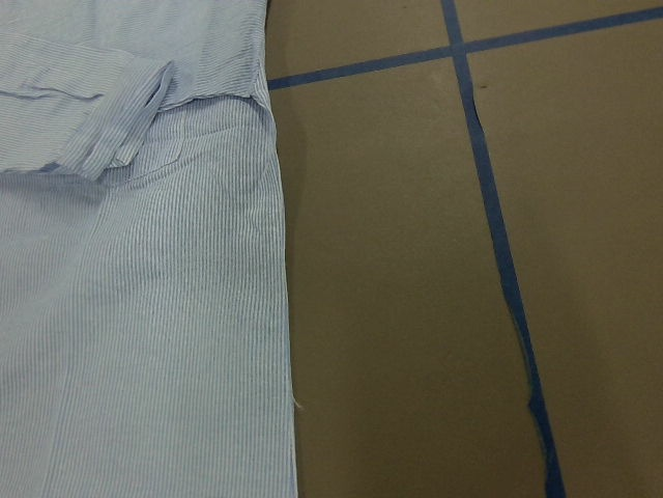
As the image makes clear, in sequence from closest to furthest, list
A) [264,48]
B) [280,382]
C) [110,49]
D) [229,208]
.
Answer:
[280,382] < [229,208] < [264,48] < [110,49]

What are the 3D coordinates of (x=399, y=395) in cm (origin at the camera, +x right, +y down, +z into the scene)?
(3.9, 8.7, 28.1)

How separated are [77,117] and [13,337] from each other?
0.587ft

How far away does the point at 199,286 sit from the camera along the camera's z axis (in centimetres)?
32.5

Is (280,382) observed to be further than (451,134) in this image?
No

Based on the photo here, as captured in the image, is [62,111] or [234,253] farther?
[62,111]

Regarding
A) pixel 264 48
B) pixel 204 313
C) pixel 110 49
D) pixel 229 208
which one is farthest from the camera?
pixel 110 49

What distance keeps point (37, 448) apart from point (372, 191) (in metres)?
0.273

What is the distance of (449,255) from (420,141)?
0.284ft

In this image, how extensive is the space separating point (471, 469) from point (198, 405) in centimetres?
16.5

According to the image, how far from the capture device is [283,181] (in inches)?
13.57

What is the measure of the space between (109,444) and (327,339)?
0.494ft

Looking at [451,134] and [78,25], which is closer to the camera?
[451,134]

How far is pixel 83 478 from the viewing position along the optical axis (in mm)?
292

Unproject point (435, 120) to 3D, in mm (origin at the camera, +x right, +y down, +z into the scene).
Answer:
(73, -90, 341)

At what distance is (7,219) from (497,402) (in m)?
0.375

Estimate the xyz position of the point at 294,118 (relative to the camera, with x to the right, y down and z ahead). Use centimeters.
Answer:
(-2.9, -9.7, 36.2)

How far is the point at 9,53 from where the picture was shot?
0.439 meters

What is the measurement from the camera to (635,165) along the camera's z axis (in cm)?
30.5

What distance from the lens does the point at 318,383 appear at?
291mm

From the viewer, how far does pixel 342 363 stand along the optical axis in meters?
0.293

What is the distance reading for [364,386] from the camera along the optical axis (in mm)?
286

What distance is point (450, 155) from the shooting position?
0.329m
